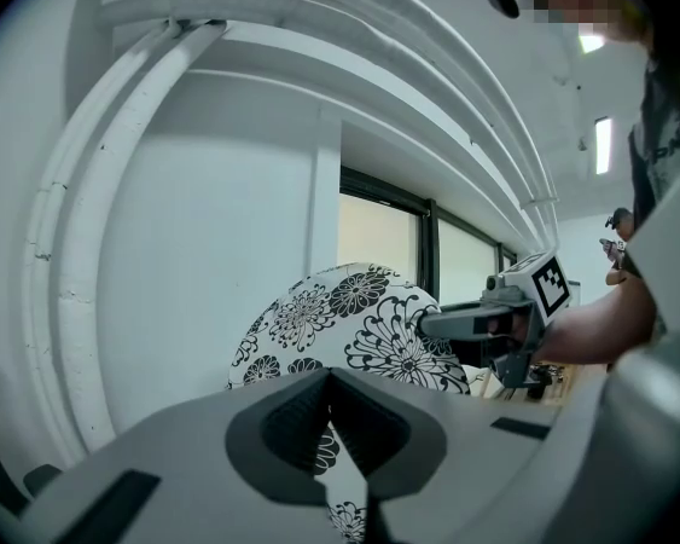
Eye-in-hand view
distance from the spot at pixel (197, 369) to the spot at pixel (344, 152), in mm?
The 3D distance between the spot at pixel (197, 369) and the spot at pixel (344, 152) comes to 1142 millimetres.
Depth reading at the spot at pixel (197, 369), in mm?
The estimated depth of the spot at pixel (197, 369) from the camera is 399 millimetres.
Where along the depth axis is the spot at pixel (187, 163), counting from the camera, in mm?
Relative to the camera, the spot at pixel (187, 163) sits at a depth of 416 millimetres.
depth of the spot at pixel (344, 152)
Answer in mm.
The scene depth at the spot at pixel (344, 152) is 893 millimetres.
